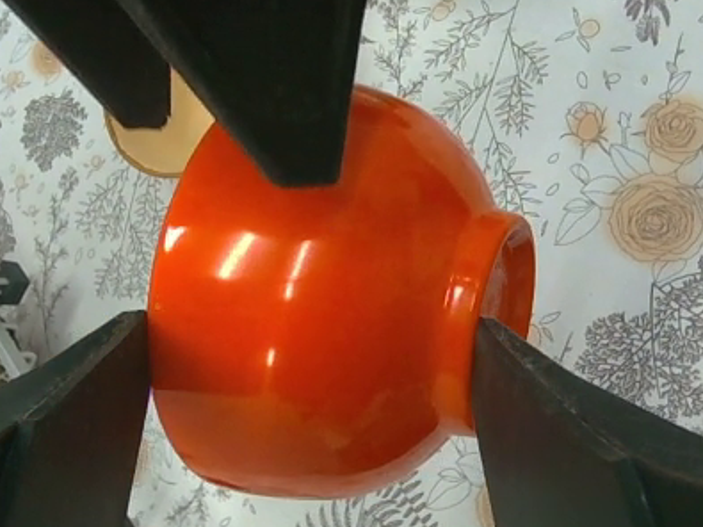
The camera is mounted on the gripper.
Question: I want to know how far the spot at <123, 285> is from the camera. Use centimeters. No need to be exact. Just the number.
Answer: 44

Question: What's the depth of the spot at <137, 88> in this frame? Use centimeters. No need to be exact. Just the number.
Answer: 17

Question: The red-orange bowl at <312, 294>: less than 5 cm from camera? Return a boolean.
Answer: false

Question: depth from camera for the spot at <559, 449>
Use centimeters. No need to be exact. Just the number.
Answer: 9

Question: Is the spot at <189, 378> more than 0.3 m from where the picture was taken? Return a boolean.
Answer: false

